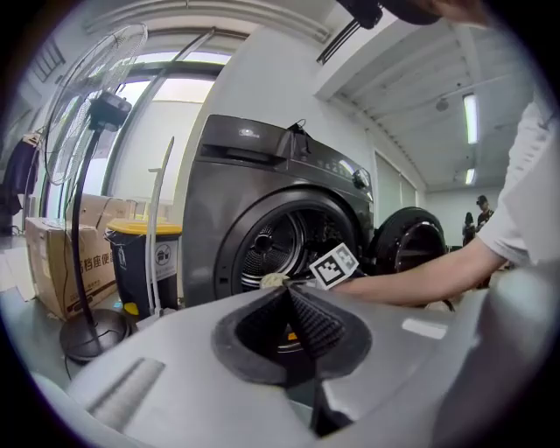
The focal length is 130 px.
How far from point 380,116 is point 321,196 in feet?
9.015

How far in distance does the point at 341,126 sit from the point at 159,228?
85.70 inches

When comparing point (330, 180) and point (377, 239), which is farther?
point (377, 239)

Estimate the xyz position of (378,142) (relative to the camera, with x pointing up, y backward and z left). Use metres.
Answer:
(1.560, -1.965, -1.846)

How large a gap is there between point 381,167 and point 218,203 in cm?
290.1

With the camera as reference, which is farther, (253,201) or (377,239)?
(377,239)

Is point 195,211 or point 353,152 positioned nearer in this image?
point 195,211

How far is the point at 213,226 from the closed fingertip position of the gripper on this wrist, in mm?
183

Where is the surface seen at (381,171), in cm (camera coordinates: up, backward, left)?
(99.0, -206.1, -189.0)

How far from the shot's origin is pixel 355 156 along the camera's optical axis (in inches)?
61.44

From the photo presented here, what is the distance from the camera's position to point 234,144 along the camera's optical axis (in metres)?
0.234

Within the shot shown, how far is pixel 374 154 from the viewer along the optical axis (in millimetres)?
1811

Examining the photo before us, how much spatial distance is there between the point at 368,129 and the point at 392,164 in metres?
1.236

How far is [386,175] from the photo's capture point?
214.4cm

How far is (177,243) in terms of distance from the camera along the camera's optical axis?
63.1 cm

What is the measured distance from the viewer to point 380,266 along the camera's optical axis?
1.160 feet

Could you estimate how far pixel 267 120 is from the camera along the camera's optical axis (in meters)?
1.037

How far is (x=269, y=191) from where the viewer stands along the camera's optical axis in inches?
10.25

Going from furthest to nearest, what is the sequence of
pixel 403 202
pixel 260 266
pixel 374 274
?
pixel 403 202 → pixel 260 266 → pixel 374 274

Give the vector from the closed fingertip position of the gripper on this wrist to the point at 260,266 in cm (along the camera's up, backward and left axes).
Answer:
(-19.7, -62.1, 13.6)

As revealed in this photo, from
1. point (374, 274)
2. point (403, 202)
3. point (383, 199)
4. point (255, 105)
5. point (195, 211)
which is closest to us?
point (195, 211)

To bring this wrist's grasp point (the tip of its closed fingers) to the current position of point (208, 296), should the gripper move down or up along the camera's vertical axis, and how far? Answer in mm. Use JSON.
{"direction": "down", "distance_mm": 90}

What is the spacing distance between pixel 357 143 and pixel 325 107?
26.88 inches

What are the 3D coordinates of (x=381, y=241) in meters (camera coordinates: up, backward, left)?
(-0.061, -0.361, -0.318)

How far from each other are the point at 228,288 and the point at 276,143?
0.329 metres

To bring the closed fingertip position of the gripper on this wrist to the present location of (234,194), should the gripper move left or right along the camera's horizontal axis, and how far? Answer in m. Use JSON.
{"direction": "left", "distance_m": 0.099}

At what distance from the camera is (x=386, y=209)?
6.643 ft
